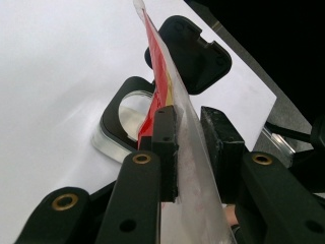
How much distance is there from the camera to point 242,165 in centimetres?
7.6

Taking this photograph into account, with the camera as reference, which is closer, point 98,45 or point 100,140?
point 100,140

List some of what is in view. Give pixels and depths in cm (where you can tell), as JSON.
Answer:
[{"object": "bag", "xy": [189, 142]}, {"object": "container", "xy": [125, 119]}, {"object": "black flip lid", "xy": [189, 54], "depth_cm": 20.0}]

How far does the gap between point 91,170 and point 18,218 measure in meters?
0.084

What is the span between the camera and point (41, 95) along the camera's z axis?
0.268 meters

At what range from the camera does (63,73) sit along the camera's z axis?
11.34 inches

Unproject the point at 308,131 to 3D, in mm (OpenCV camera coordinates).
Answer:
(970, 64, 1444)

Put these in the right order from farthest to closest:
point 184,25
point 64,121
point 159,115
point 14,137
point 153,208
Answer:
point 64,121, point 14,137, point 184,25, point 159,115, point 153,208

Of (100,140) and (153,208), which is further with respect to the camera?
(100,140)

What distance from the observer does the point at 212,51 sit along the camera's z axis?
191mm

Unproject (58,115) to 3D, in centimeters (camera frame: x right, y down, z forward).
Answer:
(-12.7, -0.8, 26.9)

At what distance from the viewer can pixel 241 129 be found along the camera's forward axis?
389 mm

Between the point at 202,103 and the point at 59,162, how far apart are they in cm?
23.3

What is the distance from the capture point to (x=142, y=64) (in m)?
0.344

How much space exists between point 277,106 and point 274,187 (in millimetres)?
1577

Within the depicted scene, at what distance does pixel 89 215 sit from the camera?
2.41 inches

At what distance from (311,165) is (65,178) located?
1.294ft

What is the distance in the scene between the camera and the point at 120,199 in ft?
0.190
